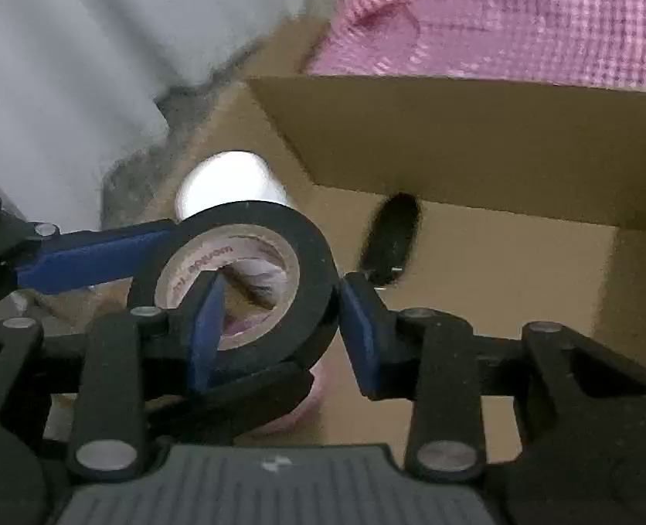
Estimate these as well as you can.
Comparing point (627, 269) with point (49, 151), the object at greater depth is point (49, 151).
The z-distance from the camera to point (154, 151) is 133.4 cm.
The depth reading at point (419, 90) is 28.9 cm.
